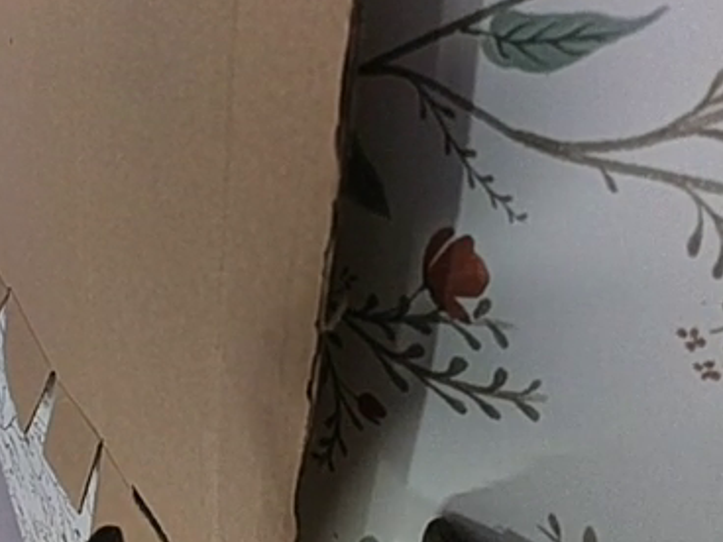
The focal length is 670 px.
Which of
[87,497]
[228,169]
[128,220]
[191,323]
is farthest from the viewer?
[87,497]

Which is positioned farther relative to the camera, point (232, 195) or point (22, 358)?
point (22, 358)

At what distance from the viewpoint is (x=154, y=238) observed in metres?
0.153

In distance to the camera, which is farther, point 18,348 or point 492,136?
point 18,348

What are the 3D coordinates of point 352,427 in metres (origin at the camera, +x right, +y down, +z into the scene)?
(-0.001, 0.027, 0.113)

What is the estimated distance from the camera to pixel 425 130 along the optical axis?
8.8cm

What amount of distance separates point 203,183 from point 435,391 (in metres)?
0.061

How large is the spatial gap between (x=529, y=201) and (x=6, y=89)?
0.261 meters

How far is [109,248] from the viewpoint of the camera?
0.180m

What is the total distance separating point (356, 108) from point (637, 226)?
4.6 centimetres

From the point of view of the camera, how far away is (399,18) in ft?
0.284

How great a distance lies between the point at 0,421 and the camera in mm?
468

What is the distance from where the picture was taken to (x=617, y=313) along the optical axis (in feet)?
0.235

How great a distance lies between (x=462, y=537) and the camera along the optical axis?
0.317 feet

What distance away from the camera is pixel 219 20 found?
0.110m

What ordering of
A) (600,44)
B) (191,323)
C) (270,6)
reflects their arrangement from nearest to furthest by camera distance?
(600,44), (270,6), (191,323)

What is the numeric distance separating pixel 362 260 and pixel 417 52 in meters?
0.033

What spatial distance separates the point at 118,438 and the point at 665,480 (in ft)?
0.597

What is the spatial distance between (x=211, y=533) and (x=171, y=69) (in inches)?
4.35

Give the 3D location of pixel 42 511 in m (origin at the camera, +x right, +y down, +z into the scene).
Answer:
(-0.207, 0.167, 0.395)

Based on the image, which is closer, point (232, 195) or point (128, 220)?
point (232, 195)

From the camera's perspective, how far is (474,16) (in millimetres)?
78

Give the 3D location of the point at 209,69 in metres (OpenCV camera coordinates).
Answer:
(-0.028, -0.037, 0.117)
